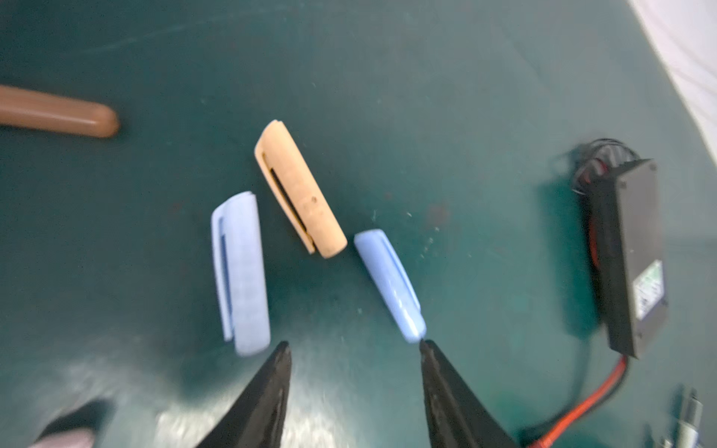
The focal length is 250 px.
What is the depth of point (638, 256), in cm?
19.5
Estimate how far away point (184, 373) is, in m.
0.100
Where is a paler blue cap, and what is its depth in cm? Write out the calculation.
Location: (240, 271)
Endpoints: (215, 277), (264, 272)
Span in the image = sqrt((264 - 215)**2 + (277 - 272)**2) = 49 px
Physical span ~ 1.9 cm
Distance from the camera = focal length * physical span / span in the image = 250 * 1.9 / 49 = 9.7 cm
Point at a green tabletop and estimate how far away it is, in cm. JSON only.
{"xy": [484, 116], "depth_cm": 16.8}
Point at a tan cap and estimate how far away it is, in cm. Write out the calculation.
Location: (299, 189)
Endpoints: (277, 202), (315, 181)
Span in the image = sqrt((315 - 277)**2 + (202 - 181)**2) = 43 px
Physical span ~ 1.9 cm
Distance from the camera = focal length * physical span / span in the image = 250 * 1.9 / 43 = 11.0 cm
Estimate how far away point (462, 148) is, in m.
0.160
